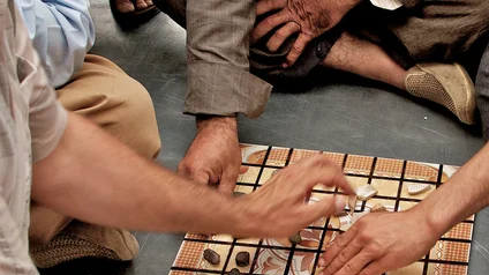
### Which would the camera see as farther away: the spot at pixel (x=340, y=132) or the khaki trousers at (x=105, y=112)?
[A] the khaki trousers at (x=105, y=112)
[B] the spot at pixel (x=340, y=132)
B

### Which of these is closer to the viewer: the spot at pixel (x=152, y=76) or the tan loafer at (x=85, y=245)?
[A] the tan loafer at (x=85, y=245)
[B] the spot at pixel (x=152, y=76)
A

### hey which is further back, the spot at pixel (x=273, y=220) or the spot at pixel (x=134, y=51)
[A] the spot at pixel (x=134, y=51)
[B] the spot at pixel (x=273, y=220)
A

